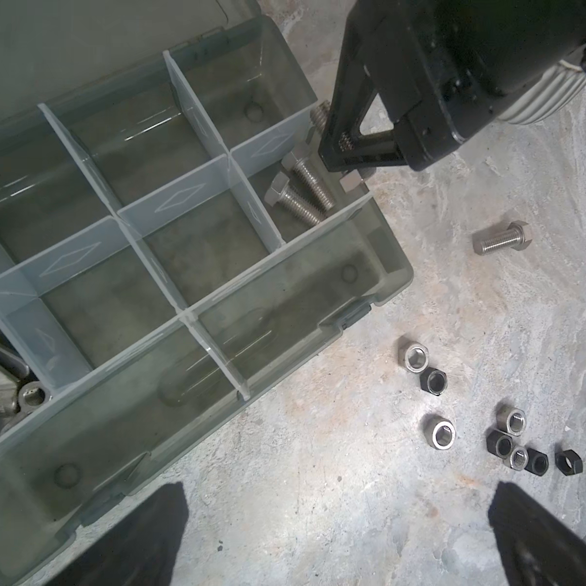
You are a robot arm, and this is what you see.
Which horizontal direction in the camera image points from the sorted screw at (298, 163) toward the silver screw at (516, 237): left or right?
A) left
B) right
B) right
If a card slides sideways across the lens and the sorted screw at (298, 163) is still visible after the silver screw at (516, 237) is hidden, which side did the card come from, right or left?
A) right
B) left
A) right
